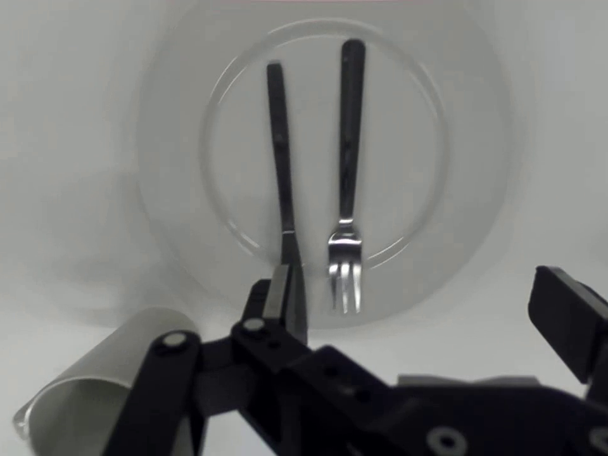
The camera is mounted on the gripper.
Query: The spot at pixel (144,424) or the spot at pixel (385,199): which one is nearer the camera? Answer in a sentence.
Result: Comparing the spot at pixel (144,424) with the spot at pixel (385,199), the nearer to the camera is the spot at pixel (144,424).
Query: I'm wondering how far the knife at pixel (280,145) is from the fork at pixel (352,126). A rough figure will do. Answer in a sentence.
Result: Measured point to point, the fork at pixel (352,126) and the knife at pixel (280,145) are 52 mm apart.
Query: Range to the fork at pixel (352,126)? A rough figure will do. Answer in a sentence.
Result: The range from the camera to the fork at pixel (352,126) is 304 mm.
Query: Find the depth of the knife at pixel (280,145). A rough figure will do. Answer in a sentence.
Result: The distance between the camera and the knife at pixel (280,145) comes out to 307 mm.
